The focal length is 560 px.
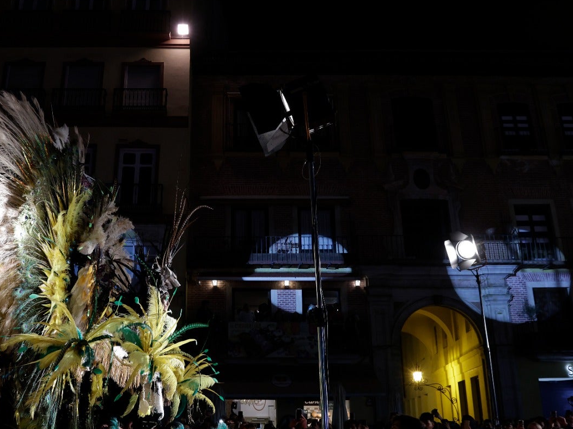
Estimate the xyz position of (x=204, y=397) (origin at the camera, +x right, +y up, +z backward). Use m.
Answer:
(-0.86, -1.90, -5.79)

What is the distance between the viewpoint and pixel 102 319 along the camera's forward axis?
5295 mm

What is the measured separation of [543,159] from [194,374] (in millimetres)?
19351

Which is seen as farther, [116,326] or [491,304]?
[491,304]

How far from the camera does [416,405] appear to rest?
2586 centimetres

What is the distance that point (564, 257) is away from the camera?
66.9 feet

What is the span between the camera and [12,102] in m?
5.03

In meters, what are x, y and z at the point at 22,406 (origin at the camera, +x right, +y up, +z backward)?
(-2.08, -1.52, -4.31)

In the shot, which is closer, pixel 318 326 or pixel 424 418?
pixel 318 326

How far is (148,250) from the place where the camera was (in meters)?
17.3

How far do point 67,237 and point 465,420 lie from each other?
29.9 feet

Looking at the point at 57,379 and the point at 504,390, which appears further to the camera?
the point at 504,390

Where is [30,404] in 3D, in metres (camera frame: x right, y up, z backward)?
(-1.99, -1.48, -4.25)

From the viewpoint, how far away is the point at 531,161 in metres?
21.6

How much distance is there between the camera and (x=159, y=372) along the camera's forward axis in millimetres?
5140

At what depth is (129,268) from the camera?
6075 mm

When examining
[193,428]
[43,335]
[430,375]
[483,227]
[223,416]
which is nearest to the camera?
[43,335]

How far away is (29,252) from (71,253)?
0.36m

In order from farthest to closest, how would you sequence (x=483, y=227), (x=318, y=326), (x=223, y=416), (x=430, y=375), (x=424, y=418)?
(x=430, y=375)
(x=483, y=227)
(x=223, y=416)
(x=424, y=418)
(x=318, y=326)

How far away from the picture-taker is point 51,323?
14.6 ft

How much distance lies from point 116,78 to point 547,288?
55.5 feet

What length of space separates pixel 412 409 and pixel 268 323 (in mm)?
10684

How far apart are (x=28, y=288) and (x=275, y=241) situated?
613 inches
